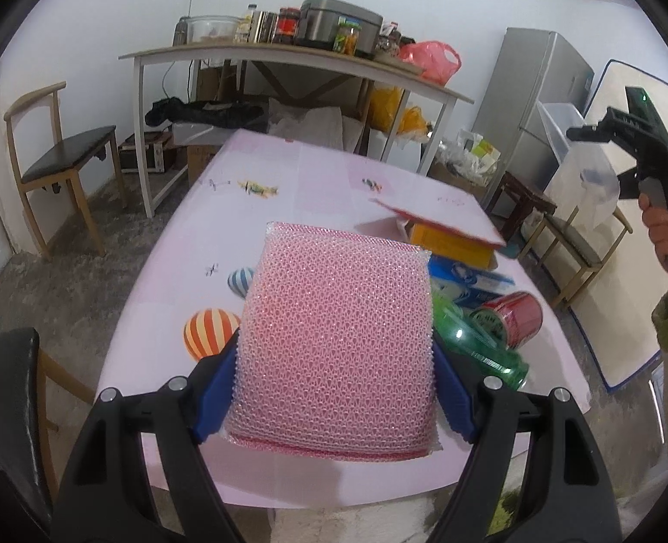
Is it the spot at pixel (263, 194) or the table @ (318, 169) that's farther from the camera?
table @ (318, 169)
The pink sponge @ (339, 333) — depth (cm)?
9.9
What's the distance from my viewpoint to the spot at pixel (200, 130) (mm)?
820
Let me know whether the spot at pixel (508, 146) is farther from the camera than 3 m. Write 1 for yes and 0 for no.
0
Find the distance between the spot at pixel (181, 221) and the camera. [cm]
29.9
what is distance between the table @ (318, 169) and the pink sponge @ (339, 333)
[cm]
46.4
